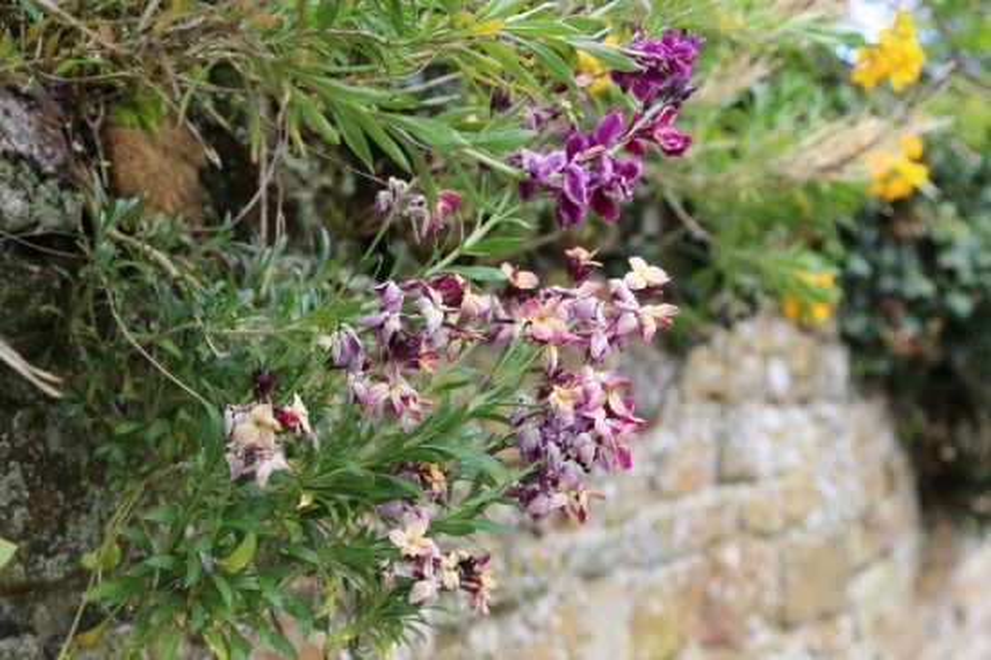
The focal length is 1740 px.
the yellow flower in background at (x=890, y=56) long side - 5.5 cm
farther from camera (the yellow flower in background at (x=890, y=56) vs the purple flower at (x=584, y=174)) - The yellow flower in background
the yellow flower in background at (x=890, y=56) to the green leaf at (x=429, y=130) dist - 53.0 cm
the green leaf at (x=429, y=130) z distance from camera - 78.9 cm
